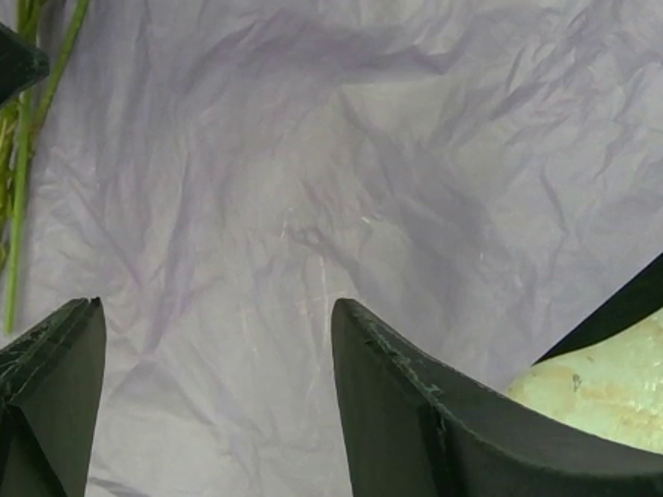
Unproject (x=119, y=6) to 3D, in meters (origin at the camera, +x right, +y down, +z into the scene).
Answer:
(-0.114, -0.130, 0.332)

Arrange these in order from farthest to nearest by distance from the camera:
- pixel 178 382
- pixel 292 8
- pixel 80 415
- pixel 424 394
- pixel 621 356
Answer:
pixel 178 382
pixel 292 8
pixel 621 356
pixel 80 415
pixel 424 394

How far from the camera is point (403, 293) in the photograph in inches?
10.96

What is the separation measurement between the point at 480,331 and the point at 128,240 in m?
0.18

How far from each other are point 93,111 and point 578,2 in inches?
9.33

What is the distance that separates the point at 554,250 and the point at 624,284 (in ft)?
0.09

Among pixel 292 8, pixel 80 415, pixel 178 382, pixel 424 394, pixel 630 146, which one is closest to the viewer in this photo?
pixel 424 394

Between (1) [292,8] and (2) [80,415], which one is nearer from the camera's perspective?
(2) [80,415]

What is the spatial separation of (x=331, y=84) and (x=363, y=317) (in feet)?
0.55

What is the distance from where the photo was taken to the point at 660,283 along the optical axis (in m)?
0.26

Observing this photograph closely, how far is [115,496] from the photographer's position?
0.33 m

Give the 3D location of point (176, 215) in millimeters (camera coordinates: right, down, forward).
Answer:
(-78, -16, 318)

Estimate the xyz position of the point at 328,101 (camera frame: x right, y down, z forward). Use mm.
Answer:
(-2, -63, 277)

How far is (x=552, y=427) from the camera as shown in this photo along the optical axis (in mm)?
85

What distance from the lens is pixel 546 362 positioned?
28.1 cm

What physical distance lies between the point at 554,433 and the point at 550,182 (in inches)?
7.71

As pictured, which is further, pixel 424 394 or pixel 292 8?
pixel 292 8

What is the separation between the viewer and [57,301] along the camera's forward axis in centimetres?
34.5

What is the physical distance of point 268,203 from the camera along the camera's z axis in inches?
11.57

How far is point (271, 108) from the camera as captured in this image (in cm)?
28.8

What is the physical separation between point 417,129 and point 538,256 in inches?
2.68

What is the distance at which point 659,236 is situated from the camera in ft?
0.83

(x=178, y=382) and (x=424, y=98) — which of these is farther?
(x=178, y=382)
